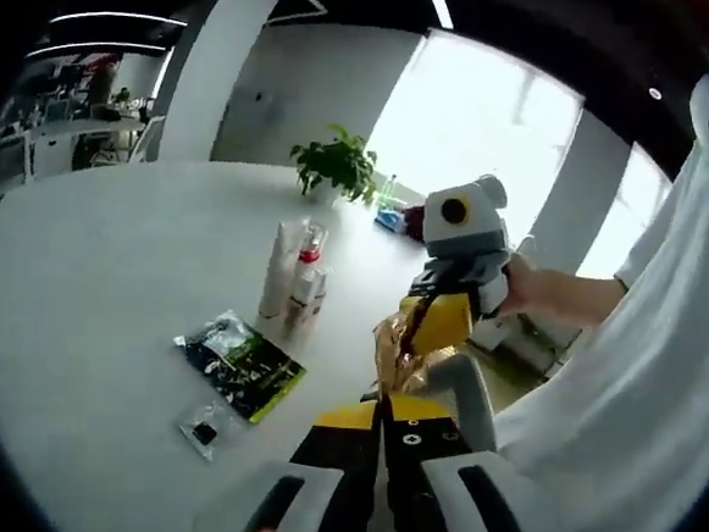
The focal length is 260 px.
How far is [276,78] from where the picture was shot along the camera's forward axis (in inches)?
102.67

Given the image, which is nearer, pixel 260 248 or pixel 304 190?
pixel 260 248

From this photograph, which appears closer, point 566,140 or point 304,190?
point 304,190

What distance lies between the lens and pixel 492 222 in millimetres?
202

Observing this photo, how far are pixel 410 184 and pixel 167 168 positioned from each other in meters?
2.11

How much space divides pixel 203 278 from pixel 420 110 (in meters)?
2.52

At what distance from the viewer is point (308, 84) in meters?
2.49

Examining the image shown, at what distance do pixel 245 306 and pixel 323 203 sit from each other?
77.0cm

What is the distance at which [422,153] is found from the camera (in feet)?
7.48

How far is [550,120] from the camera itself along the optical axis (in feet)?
5.30

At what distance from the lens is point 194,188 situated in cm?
74.4

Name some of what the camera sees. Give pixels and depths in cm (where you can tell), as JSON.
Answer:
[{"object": "red-capped bottle", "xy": [306, 267], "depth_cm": 36.4}, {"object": "white table", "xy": [104, 301]}, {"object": "crinkled gold packet", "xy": [395, 352], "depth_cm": 12.1}, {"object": "potted plant", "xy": [336, 167], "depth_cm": 99.5}]

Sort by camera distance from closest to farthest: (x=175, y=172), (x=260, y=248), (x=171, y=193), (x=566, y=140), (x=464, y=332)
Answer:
1. (x=464, y=332)
2. (x=260, y=248)
3. (x=171, y=193)
4. (x=175, y=172)
5. (x=566, y=140)

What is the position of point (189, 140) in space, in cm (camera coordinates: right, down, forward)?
(-185.8, -141.7, 222.0)

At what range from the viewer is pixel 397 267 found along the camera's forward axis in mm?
838

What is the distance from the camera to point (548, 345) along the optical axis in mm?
1926

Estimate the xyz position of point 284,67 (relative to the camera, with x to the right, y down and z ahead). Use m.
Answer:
(-0.927, -2.577, 2.535)

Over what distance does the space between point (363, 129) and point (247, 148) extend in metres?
1.63
